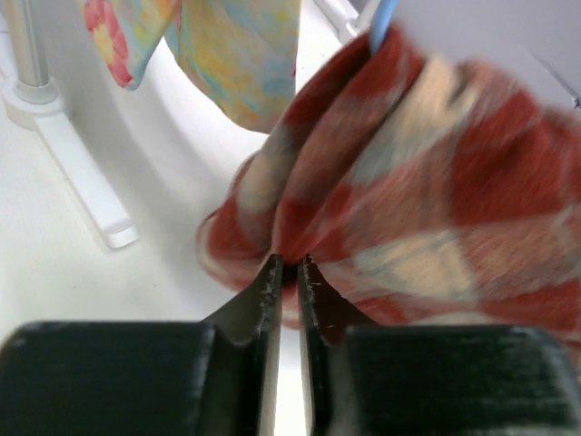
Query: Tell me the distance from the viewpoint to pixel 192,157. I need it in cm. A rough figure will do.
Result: Roughly 43 cm.
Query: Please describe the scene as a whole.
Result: A red and cream checked cloth hangs on the right side of the view, with a pale cloth bearing a colourful floral pattern near the top. White stand parts, including a pole on a foot at the left, are set against a pale surface. The dark jaws of a gripper occupy the bottom of the image.
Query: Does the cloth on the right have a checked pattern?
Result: Yes, it does.
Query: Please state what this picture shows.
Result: The picture shows a red and cream checked cloth hanging near a dark gripper, with a patterned floral cloth and parts of a white stand behind it.
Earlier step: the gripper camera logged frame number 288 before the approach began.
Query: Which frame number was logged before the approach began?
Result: The logged frame number was 288.
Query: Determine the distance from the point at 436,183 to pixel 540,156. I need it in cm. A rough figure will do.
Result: Straight line: 4 cm.
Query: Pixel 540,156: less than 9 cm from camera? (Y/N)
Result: N
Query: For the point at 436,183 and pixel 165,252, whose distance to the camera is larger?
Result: Pixel 165,252 sits farther back.
